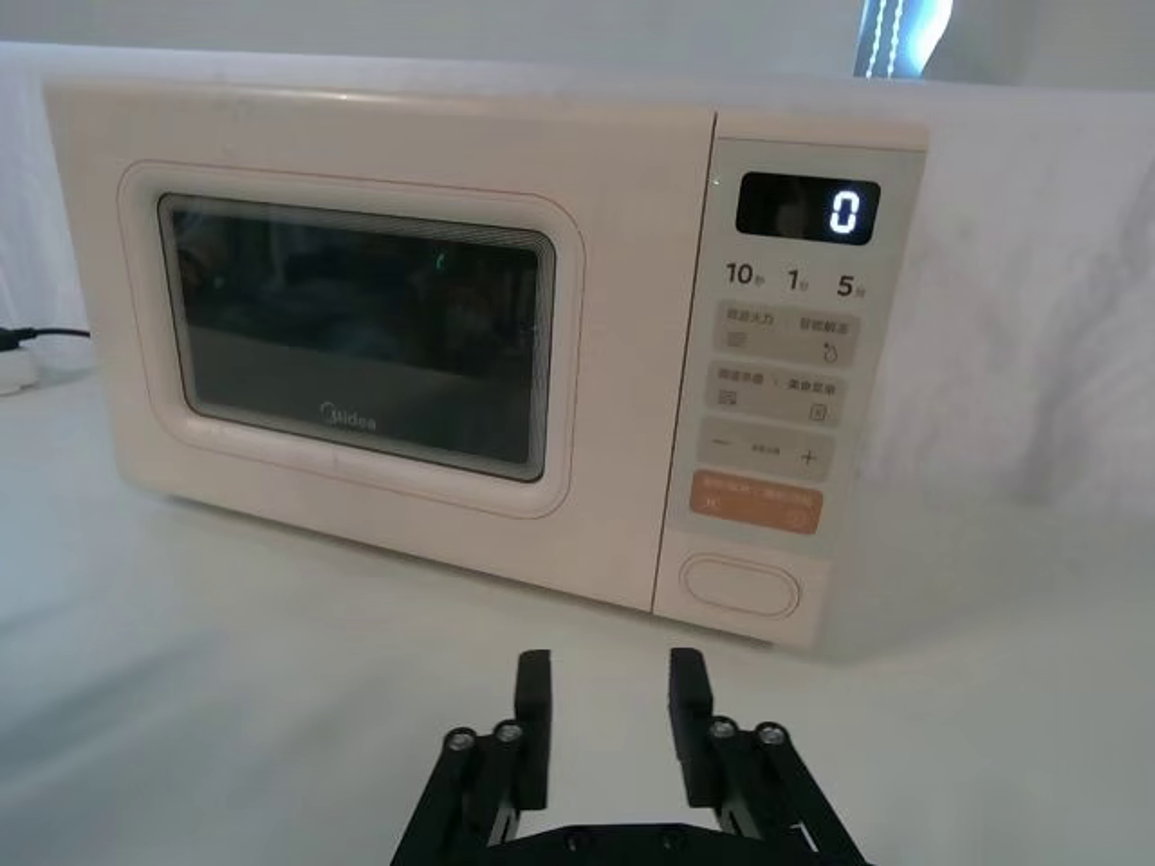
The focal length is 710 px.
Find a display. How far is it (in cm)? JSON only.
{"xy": [807, 206], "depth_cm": 27.5}
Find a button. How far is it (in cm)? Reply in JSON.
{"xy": [740, 585], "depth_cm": 34.1}
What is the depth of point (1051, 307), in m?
0.557
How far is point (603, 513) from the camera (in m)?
0.352
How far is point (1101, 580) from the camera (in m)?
0.447
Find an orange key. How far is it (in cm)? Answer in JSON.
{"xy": [762, 500], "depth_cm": 32.3}
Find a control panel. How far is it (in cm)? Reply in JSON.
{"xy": [785, 386], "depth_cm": 30.2}
